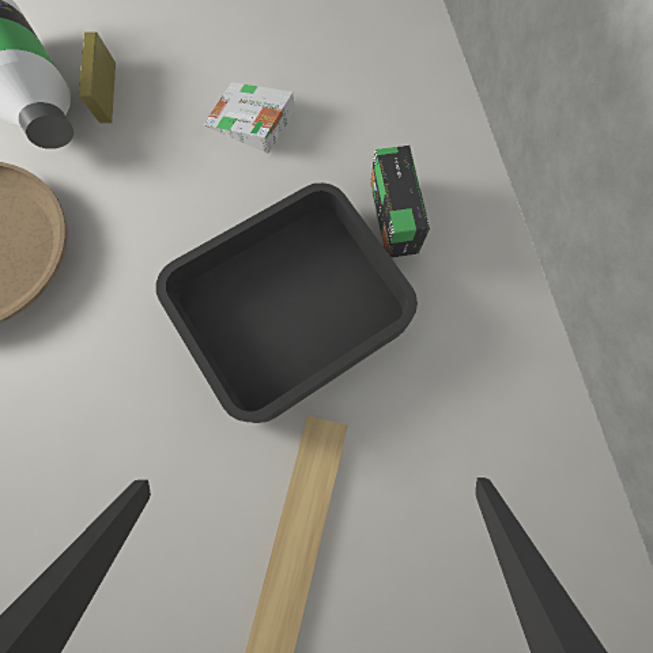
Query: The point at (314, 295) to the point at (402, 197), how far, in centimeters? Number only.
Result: 9.4
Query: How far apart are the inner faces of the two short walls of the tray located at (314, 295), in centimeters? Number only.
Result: 13.4
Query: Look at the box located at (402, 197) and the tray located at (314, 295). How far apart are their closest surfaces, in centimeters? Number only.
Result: 0.7
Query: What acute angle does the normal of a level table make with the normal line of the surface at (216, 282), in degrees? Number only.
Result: 0
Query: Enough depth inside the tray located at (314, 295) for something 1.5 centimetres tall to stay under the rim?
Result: Yes
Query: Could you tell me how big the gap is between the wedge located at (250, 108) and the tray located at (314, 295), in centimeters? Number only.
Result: 6.0
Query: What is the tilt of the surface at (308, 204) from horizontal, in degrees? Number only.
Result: 89
